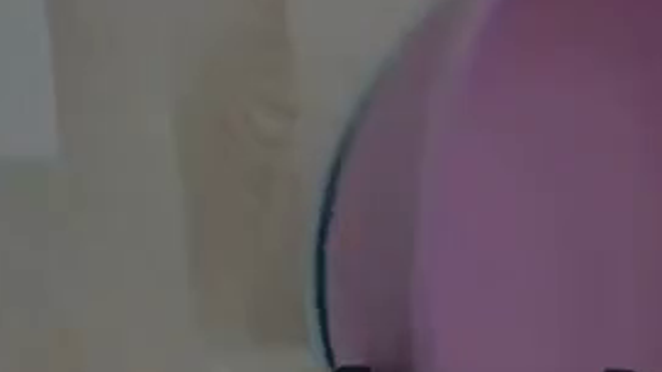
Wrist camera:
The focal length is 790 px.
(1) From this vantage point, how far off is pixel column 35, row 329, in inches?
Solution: 11.8
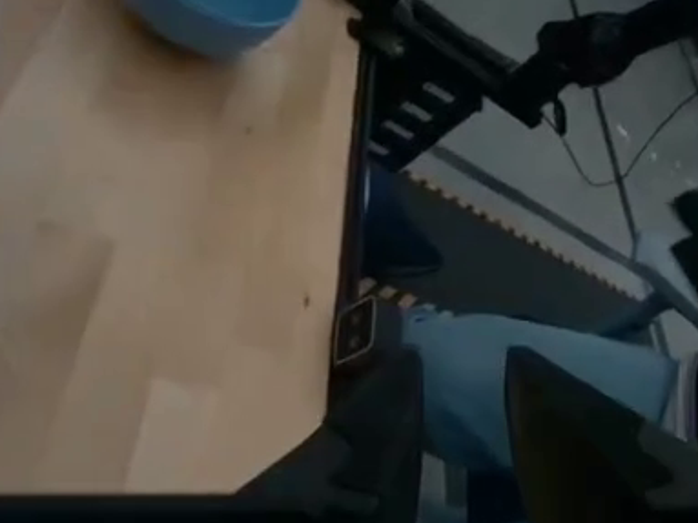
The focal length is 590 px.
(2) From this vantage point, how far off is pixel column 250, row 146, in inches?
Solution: 20.1
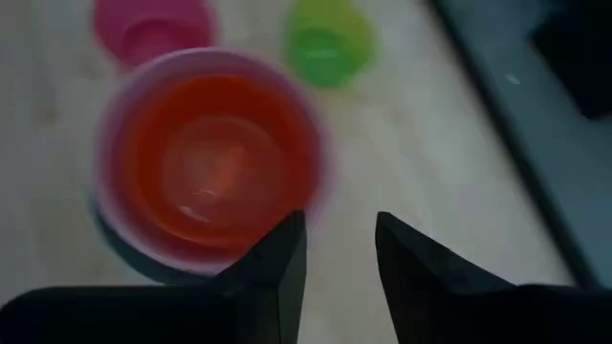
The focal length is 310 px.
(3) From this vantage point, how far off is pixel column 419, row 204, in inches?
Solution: 15.3
